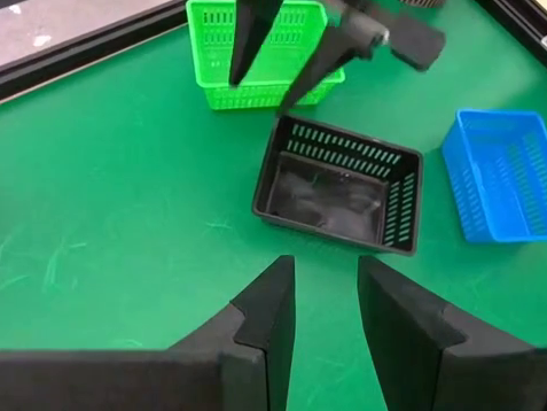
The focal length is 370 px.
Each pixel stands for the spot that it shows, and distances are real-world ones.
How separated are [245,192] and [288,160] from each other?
0.202 feet

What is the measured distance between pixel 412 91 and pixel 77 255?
16.75 inches

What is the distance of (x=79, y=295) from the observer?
0.311 metres

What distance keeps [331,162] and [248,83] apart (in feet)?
0.394

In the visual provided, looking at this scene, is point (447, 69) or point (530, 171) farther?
point (447, 69)

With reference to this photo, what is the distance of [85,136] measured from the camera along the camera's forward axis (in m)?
0.367

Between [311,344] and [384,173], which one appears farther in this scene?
[384,173]

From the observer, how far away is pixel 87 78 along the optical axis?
39.6cm

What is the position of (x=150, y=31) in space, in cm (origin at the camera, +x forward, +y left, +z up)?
(43.8, 14.2, 20.2)

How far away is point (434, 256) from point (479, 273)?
5.6cm

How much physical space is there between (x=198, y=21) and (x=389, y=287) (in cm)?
40.6

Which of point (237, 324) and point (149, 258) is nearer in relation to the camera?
point (237, 324)

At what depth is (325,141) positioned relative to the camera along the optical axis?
38.2cm

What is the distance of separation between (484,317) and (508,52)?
406 millimetres

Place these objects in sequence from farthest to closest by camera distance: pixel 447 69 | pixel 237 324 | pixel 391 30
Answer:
1. pixel 447 69
2. pixel 391 30
3. pixel 237 324

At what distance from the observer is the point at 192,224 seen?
1.150 feet

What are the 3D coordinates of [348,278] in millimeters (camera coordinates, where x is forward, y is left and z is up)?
(354, -72, -70)

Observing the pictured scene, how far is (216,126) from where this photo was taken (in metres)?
0.401

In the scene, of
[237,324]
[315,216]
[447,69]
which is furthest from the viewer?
[447,69]

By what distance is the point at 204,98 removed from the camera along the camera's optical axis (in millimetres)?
414

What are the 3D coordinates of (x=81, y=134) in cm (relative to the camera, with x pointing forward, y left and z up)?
(36.7, 18.5, 6.8)

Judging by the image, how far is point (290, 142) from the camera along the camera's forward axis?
38.8 centimetres

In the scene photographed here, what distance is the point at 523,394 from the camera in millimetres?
39
